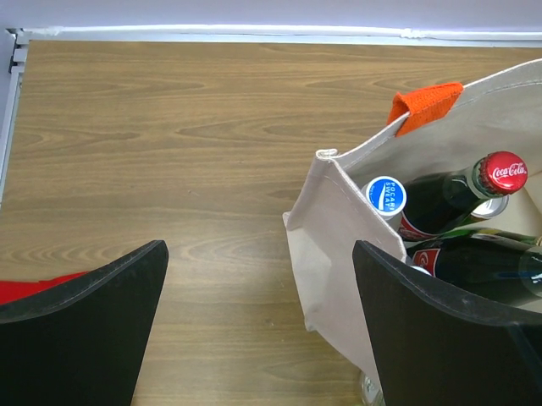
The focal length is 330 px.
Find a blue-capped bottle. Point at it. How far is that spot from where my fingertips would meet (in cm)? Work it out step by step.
Where the fingertips would meet: pixel (259, 248), depth ≈ 14.9 cm
Blue-capped bottle: pixel (384, 194), depth ≈ 23.4 cm
Ahead = object depth − fingertip depth = 23.4 − 14.9 = 8.5 cm
Right of the fingertips ≈ 8.5 cm
Down from the fingertips ≈ -2.8 cm
Distance = √(ahead² + right² + down²) = √(8.5² + 8.5² + (-2.8)²) = 12.3 cm
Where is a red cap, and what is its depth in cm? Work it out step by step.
Position in the image: (503, 171)
Edges: (503, 151), (503, 194)
Size in pixels = 194 − 151 = 43 px
Real size ≈ 2.7 cm
Depth = focal length × real size ÷ size in pixels = 330 × 2.7 ÷ 43 = 20.7 cm
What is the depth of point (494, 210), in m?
0.314
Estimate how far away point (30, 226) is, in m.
0.435
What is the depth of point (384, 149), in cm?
24.1
